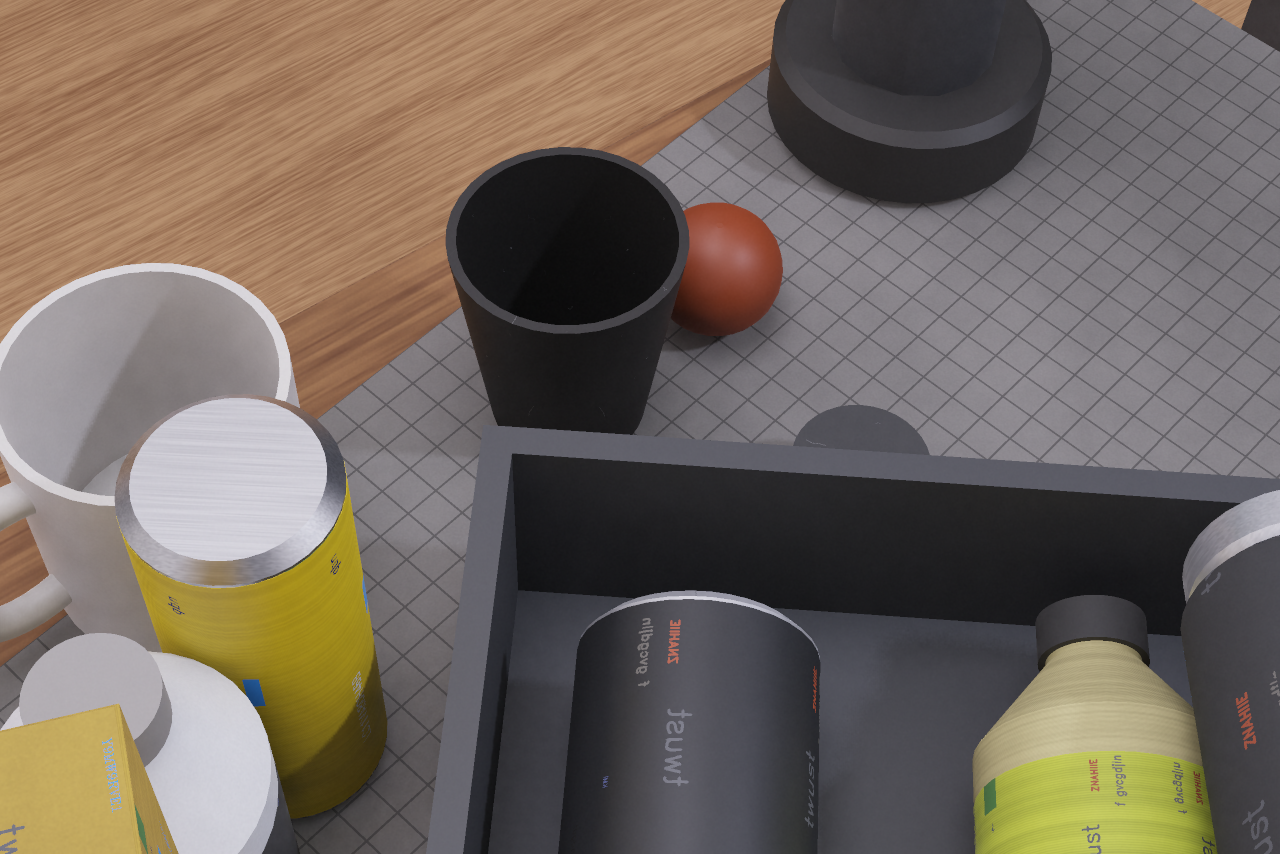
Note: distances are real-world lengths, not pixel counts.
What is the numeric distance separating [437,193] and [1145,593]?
1.332m

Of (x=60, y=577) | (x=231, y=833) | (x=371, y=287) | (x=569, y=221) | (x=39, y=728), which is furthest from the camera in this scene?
(x=371, y=287)

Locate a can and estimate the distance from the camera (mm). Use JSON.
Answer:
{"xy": [262, 580], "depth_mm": 455}

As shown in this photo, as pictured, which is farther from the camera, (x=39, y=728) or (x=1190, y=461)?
(x=1190, y=461)

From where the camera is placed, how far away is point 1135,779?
49.8 centimetres

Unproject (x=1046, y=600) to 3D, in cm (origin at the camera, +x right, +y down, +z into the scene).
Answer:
(11.8, 5.0, 58.7)

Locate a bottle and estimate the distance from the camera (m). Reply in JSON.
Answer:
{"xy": [1092, 747], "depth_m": 0.504}

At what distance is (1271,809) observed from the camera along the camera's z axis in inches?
17.58

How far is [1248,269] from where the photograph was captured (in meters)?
0.684

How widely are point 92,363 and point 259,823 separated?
0.587 ft

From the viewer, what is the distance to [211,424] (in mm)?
474

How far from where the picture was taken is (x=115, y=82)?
6.278 feet

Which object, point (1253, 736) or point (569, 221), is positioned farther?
point (569, 221)

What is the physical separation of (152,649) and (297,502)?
142mm

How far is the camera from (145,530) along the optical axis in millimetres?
457

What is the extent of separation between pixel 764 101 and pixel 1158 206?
0.466 feet

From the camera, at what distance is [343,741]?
0.534 m

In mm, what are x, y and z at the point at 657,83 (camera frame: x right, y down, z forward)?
(17, -327, 1932)

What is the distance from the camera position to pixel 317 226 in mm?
1818
